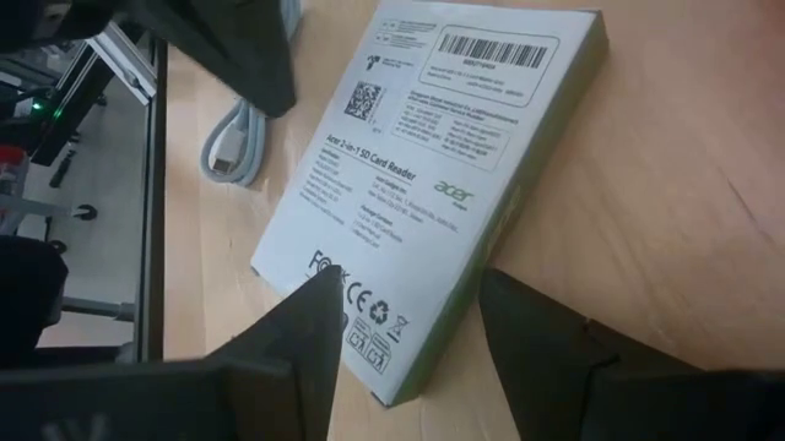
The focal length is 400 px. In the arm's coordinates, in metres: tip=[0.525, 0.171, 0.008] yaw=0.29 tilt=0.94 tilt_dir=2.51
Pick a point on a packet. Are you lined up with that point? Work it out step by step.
Packet: at (405, 366)
Spot straight below the gripper: (429, 288)
Gap right in the image ≈ -0.009 m
Gap up in the image ≈ -0.020 m
Image right, in the arm's axes = (cos(yaw), sin(yaw)) = (cos(0.29), sin(0.29)) = (0.958, 0.286)
Image up, in the arm's axes = (-sin(yaw), cos(yaw)) = (-0.286, 0.958)
Move = gap right × image right + gap up × image up = -0.009 × (0.958, 0.286) + (-0.020) × (-0.286, 0.958) = (-0.003, -0.022) m
New position = tip + move = (0.525, 0.171) + (-0.003, -0.022) = (0.522, 0.149) m
Distance to move = √((-0.003)² + (-0.022)²) = 0.022 m
Lined up (within 0.02 m)? 0.022 ≥ 0.02, so no
